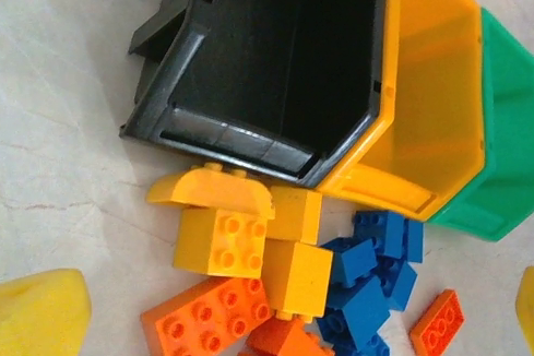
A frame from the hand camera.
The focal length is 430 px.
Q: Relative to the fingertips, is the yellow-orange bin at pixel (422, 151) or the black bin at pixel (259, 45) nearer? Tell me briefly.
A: the black bin
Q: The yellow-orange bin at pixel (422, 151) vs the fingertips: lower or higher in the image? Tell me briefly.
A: In the image, the yellow-orange bin at pixel (422, 151) appears higher than the fingertips.
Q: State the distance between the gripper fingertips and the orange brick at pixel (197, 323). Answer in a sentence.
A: The gap is 14.5 cm.
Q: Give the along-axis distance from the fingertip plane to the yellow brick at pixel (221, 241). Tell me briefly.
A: Around 9.5 cm to go.
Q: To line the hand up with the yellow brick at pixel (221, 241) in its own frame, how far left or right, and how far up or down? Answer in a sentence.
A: It's 3.8 cm left and 6.9 cm down.
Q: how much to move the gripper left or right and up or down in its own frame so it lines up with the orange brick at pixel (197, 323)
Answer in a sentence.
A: Shift 5.1 cm left and 10.9 cm down.
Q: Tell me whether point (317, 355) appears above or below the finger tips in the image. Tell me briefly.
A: Point (317, 355) appears below the finger tips in the image.
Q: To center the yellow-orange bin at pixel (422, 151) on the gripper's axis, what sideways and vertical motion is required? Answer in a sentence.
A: You'd move 9.9 cm right and 9.6 cm down.
